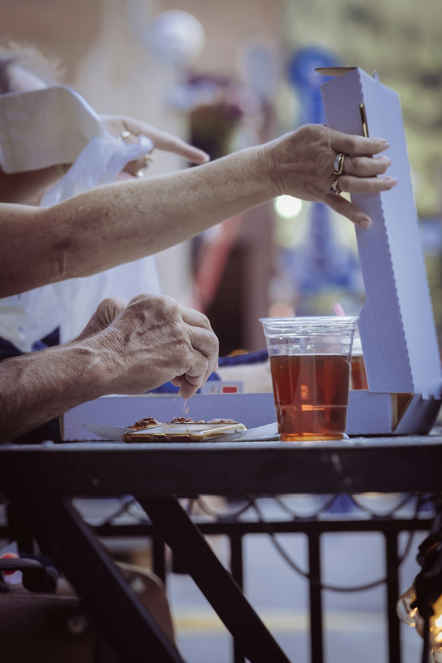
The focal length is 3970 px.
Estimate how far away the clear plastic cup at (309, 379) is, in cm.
357.4
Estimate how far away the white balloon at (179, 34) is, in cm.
1547.8
